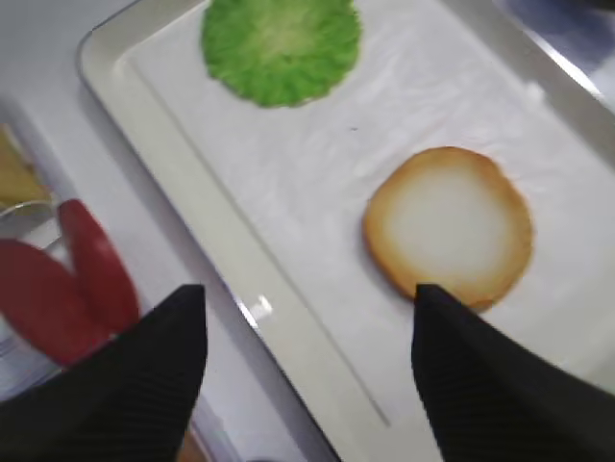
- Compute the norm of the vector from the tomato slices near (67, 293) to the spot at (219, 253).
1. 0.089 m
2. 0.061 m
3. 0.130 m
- 1
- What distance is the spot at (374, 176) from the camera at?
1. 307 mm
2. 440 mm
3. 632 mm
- 1
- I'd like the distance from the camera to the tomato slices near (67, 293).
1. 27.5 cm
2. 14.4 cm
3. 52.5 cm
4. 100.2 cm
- 1
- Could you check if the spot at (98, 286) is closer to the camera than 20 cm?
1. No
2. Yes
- 1
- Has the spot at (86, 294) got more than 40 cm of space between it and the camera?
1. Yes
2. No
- 2
